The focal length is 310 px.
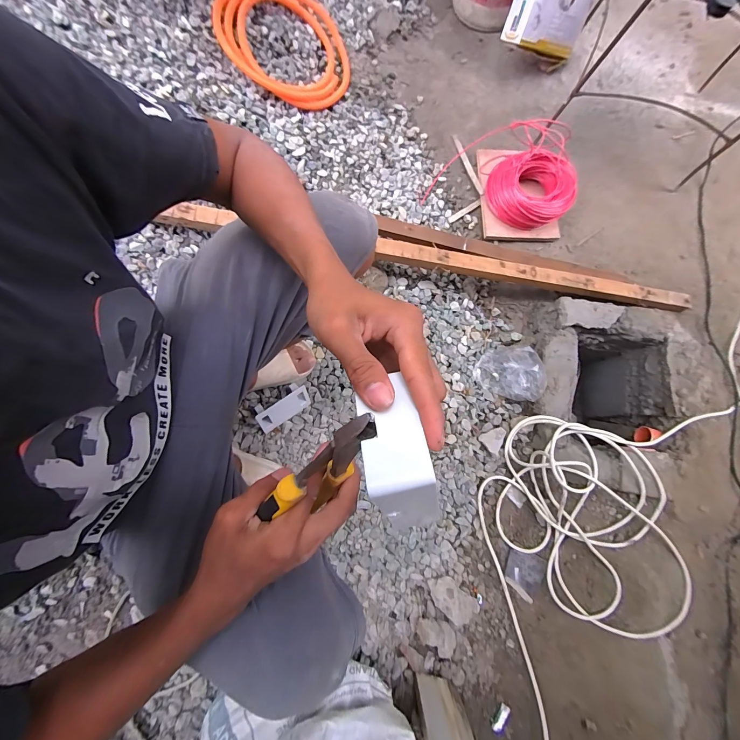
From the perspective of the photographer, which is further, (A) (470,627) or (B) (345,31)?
(B) (345,31)

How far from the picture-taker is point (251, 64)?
96.3cm

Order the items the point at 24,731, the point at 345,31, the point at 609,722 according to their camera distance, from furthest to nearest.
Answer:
1. the point at 345,31
2. the point at 609,722
3. the point at 24,731

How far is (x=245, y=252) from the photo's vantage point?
387 mm

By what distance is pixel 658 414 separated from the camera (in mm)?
846

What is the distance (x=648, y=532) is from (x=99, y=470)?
3.402 ft

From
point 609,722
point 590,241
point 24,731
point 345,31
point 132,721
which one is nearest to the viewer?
point 24,731

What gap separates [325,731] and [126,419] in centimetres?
61.4

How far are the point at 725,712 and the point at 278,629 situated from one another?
1089mm

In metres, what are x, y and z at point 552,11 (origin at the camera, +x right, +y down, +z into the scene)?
(0.522, -1.025, 0.894)

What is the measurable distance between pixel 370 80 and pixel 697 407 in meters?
1.39

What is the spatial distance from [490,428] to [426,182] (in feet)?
2.55

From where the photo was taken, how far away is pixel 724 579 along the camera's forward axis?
73.7 cm

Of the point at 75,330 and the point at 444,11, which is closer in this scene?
the point at 75,330

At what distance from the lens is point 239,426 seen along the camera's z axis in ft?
2.24

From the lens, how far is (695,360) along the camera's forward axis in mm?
817

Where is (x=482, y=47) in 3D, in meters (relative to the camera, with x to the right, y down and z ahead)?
(0.391, -1.116, 1.084)

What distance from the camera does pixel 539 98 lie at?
105.3 cm

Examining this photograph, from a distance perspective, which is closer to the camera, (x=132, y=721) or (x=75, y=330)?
(x=75, y=330)

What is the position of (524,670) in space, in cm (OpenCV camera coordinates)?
(34.2, 66.5, 69.4)

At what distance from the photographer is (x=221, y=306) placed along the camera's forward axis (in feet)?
1.35

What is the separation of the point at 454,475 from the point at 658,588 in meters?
0.52

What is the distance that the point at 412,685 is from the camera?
0.69 meters
